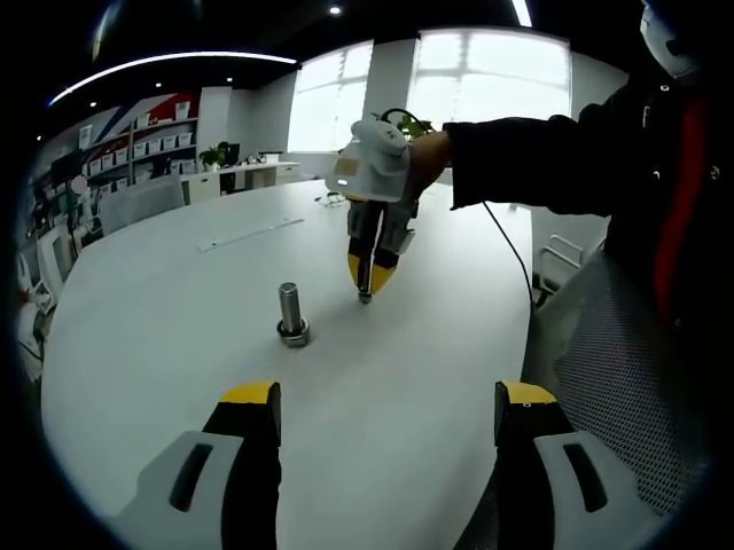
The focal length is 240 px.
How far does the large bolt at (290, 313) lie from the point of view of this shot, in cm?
22.6
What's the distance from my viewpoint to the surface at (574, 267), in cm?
112.2
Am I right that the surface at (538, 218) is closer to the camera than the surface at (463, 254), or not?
nope
